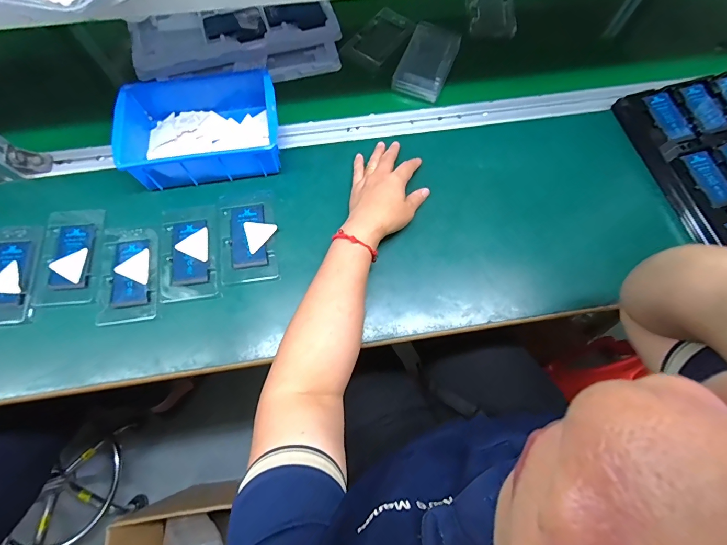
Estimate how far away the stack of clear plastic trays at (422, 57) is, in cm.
57.5
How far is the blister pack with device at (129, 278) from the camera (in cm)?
46.2
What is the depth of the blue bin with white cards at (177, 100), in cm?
49.6
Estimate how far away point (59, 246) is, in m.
0.461
